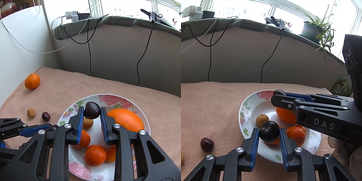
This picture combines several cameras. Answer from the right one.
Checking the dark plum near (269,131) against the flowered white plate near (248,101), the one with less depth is the dark plum.
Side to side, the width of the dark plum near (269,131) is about 1 inch.
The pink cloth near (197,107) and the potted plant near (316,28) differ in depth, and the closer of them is the pink cloth.
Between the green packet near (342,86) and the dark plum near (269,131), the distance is 33 inches.
